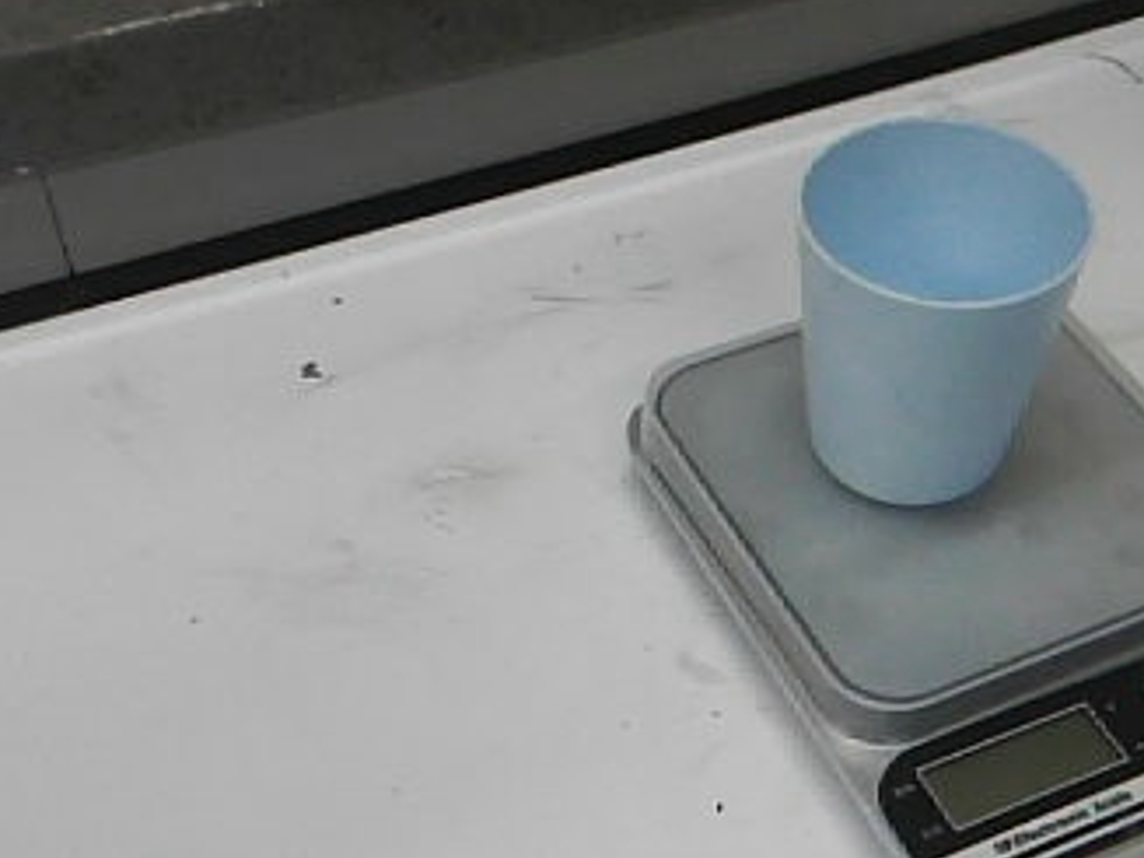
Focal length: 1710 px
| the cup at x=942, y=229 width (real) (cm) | 6.6 |
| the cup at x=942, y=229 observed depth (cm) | 47.3 |
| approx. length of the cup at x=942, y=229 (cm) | 9.9 |
